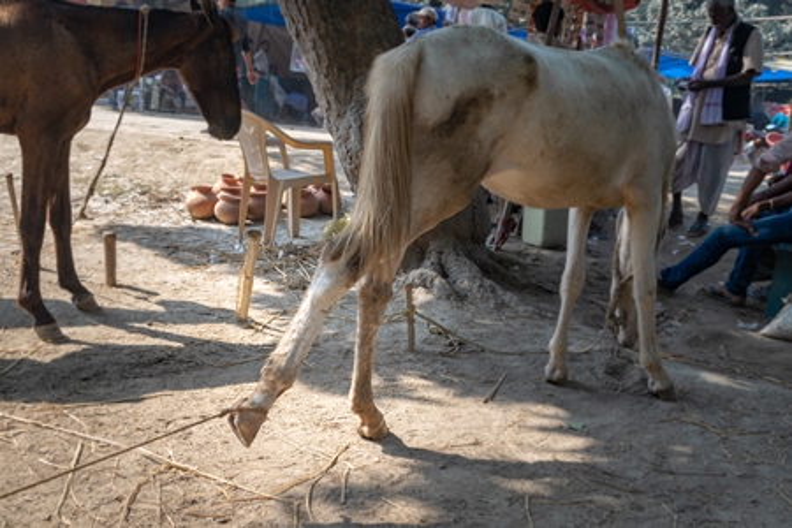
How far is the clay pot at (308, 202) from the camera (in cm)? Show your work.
Endpoints: (308, 187), (308, 217)
True span ≈ 34.3 cm
Span in pixels = 217 - 187 = 30 px
Focal length ≈ 730 px
Distance from the camera = focal length · true span / span in pixels = 730 · 34.3 / 30 = 834.6 cm
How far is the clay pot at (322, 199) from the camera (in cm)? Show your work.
Endpoints: (321, 184), (324, 214)
True span ≈ 34.7 cm
Span in pixels = √((324 - 321)² + (214 - 184)²) = 30 px
Distance from the camera = focal length · true span / span in pixels = 730 · 34.7 / 30 = 844.4 cm
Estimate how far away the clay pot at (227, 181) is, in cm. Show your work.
Endpoints: (213, 184), (242, 180)
True span ≈ 32.9 cm
Span in pixels = √((242 - 213)² + (184 - 180)²) = 29 px
Distance from the camera = focal length · true span / span in pixels = 730 · 32.9 / 29 = 828.2 cm
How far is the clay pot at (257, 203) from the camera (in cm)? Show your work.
Endpoints: (257, 190), (255, 220)
True span ≈ 31.7 cm
Span in pixels = √((257 - 255)² + (220 - 190)²) = 30 px
Distance from the camera = focal length · true span / span in pixels = 730 · 31.7 / 30 = 771.4 cm
